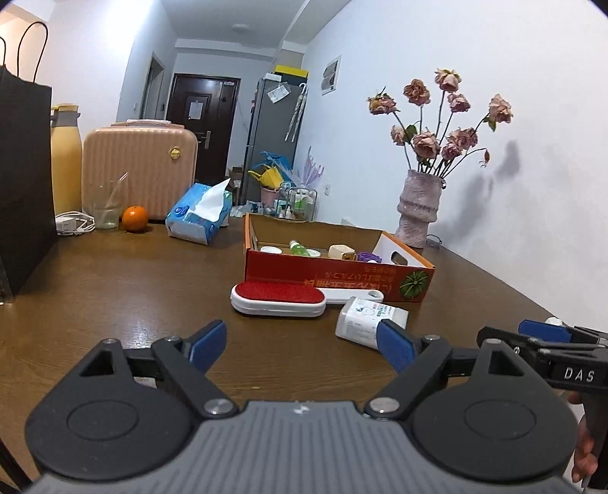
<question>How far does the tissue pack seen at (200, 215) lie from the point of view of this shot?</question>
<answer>About 54.1 centimetres</answer>
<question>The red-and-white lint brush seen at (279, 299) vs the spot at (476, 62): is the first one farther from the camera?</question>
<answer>No</answer>
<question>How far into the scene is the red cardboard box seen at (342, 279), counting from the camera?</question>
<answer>About 43.8 centimetres</answer>
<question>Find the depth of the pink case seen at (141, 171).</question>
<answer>About 58.5 centimetres</answer>
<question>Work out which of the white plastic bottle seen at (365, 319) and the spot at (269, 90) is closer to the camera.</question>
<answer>The white plastic bottle seen at (365, 319)</answer>
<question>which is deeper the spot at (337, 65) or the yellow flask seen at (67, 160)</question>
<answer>The spot at (337, 65)</answer>
